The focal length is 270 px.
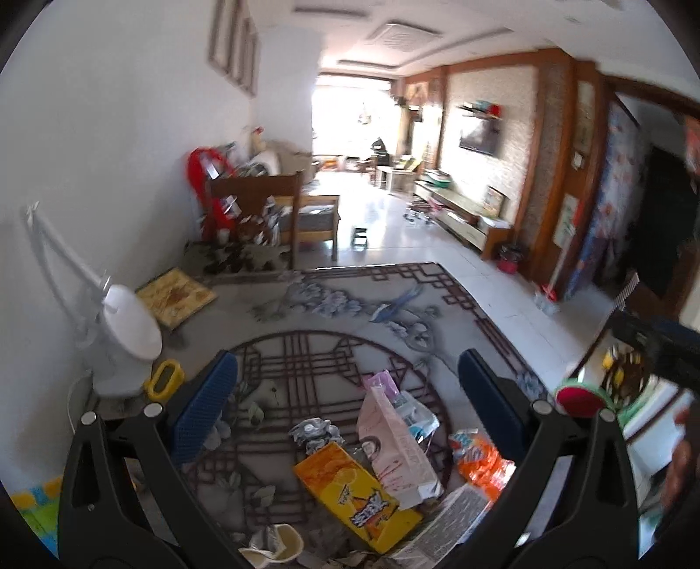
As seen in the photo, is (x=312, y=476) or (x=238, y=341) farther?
(x=238, y=341)

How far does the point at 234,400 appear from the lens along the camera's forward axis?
0.373m

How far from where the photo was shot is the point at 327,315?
22.79 inches

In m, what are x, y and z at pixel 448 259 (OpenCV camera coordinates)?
(1.000, -0.151, 2.565)

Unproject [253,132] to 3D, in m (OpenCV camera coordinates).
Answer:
(-1.109, -1.655, 2.689)

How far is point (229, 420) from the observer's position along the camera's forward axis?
33.9 centimetres

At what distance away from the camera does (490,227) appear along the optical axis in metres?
2.469

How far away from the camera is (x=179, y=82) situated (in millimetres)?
693

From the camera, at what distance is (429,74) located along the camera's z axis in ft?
11.500

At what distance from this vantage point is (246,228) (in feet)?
3.418

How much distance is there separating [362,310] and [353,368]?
167 millimetres

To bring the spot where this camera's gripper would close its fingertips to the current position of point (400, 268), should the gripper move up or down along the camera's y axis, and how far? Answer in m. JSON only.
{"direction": "up", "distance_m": 0.053}

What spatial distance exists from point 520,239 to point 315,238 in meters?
2.088

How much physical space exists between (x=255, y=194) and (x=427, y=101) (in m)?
4.191

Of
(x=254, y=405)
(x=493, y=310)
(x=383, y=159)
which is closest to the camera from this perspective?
(x=254, y=405)

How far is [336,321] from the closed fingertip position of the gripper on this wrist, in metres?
0.439

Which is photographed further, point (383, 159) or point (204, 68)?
point (383, 159)

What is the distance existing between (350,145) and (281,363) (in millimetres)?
5569

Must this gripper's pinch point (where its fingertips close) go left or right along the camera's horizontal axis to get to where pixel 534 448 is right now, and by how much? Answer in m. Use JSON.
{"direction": "right", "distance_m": 0.049}

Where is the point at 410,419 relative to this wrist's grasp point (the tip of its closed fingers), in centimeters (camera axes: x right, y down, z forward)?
(8.0, 15.1, 17.3)

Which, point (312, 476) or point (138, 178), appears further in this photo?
point (138, 178)

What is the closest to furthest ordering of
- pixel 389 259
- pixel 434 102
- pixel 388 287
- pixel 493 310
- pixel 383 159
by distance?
pixel 388 287, pixel 493 310, pixel 389 259, pixel 434 102, pixel 383 159

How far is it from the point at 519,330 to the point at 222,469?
1997 millimetres

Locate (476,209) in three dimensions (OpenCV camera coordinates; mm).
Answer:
(1531, -780, 2889)

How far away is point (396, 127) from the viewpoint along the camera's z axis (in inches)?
186.10

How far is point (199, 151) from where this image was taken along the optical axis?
960mm

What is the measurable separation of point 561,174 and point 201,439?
273.2 centimetres
